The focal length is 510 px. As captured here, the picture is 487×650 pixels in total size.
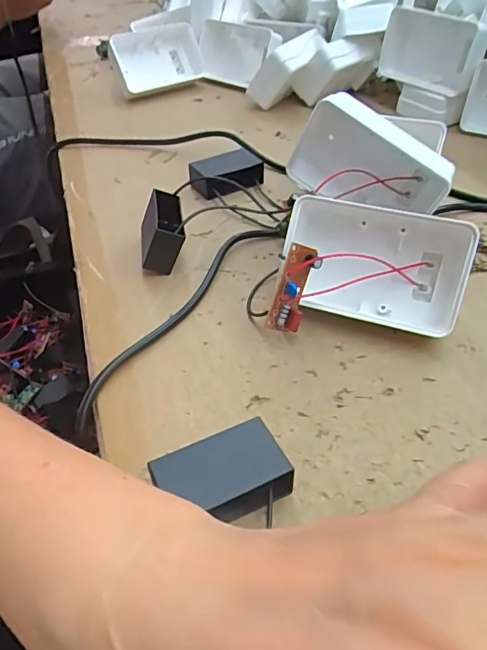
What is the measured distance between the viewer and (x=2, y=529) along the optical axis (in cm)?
13.4

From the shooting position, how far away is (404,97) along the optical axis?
0.469m

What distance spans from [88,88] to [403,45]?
13.71 inches

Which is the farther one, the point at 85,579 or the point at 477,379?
the point at 477,379

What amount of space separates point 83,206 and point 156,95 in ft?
0.734

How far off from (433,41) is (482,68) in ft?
0.175

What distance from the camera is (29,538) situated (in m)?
0.131

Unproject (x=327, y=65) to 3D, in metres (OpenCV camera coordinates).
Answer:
(0.075, -0.230, 0.456)

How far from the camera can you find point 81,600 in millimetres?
114

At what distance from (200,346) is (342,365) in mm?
73

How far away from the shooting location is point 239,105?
52.0cm

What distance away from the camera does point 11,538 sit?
13.3cm

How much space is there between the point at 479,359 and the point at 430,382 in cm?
3.0

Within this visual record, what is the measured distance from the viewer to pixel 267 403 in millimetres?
233

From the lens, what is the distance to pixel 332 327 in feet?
0.865

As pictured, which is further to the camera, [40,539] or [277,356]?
[277,356]

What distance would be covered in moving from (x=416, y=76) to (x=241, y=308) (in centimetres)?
32.9

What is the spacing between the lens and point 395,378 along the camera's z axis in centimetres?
24.1

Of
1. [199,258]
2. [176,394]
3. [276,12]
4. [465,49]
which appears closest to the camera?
[176,394]

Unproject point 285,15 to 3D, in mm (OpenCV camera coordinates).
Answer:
(43, -319, 530)

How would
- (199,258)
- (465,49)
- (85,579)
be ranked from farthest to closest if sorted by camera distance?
(465,49) > (199,258) > (85,579)

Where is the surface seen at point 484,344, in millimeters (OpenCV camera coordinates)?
(121, 10, 256)
